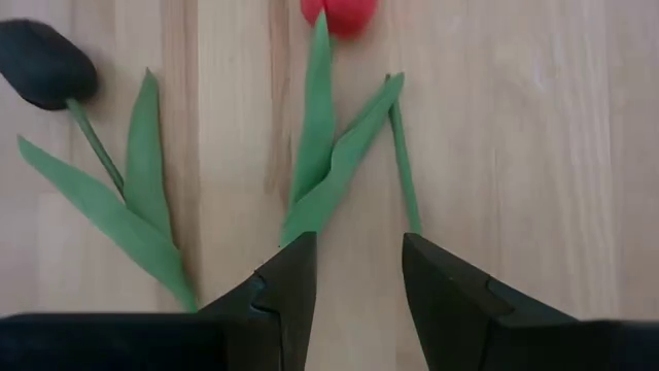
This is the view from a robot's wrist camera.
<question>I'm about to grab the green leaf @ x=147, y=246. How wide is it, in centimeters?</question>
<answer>Approx. 1.5 cm</answer>
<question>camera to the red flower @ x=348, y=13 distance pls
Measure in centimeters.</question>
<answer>Approx. 13.6 cm</answer>
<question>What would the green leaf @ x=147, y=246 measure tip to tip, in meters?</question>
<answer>Approx. 0.089 m</answer>
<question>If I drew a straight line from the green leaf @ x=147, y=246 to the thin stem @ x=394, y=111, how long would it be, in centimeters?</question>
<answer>Approx. 13.2 cm</answer>
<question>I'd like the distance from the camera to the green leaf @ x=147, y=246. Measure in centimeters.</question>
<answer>Approx. 15.6 cm</answer>
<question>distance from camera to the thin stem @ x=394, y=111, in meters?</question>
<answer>Approx. 0.152 m</answer>
